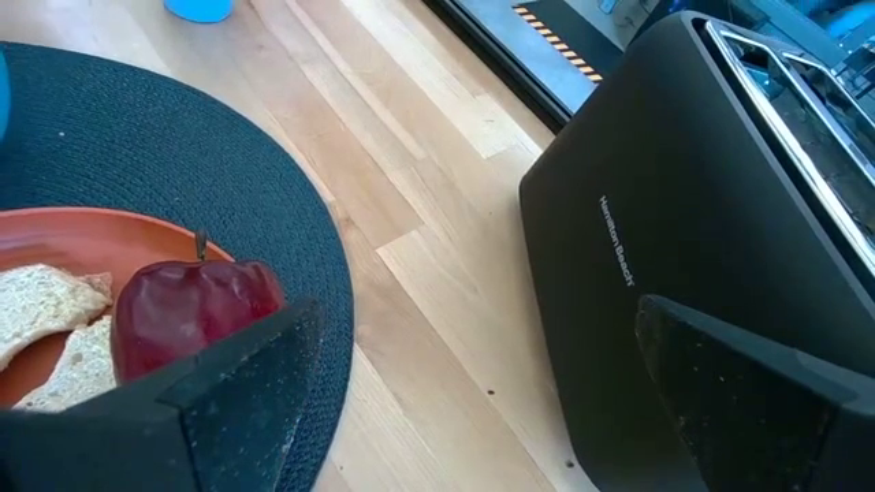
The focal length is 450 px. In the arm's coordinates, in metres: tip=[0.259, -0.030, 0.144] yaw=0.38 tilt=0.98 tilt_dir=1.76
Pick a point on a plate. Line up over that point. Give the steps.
Plate: pixel (84, 239)
Going straight down, the gripper lands at: (374, 441)
Offset right in the image: about -0.159 m
Offset up in the image: about 0.082 m
Image right, in the arm's axes = (cos(yaw), sin(yaw)) = (cos(0.38), sin(0.38)) = (0.929, 0.371)
Image up, in the arm's axes = (-sin(yaw), cos(yaw)) = (-0.371, 0.929)
Move = offset right * image right + offset up * image up = -0.159 * (0.929, 0.371) + 0.082 * (-0.371, 0.929) = (-0.178, 0.017) m
Goal = tip + move = (0.259, -0.030) + (-0.178, 0.017) = (0.081, -0.013) m
Length of the move = sqrt((-0.178)^2 + 0.017^2) = 0.179 m
Lined up already (within 0.02 m)? 0.179 >= 0.02, so no
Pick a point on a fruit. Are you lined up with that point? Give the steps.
Fruit: pixel (189, 301)
Going straight down, the gripper lands at: (374, 441)
Offset right in the image: about -0.087 m
Offset up in the image: about 0.031 m
Image right, in the arm's axes = (cos(yaw), sin(yaw)) = (cos(0.38), sin(0.38)) = (0.929, 0.371)
Image up, in the arm's axes = (-sin(yaw), cos(yaw)) = (-0.371, 0.929)
Move = offset right * image right + offset up * image up = -0.087 * (0.929, 0.371) + 0.031 * (-0.371, 0.929) = (-0.092, -0.003) m
Goal = tip + move = (0.259, -0.030) + (-0.092, -0.003) = (0.167, -0.033) m
Length of the move = sqrt((-0.092)^2 + (-0.003)^2) = 0.092 m
Lined up (within 0.02 m)? 0.092 >= 0.02, so no
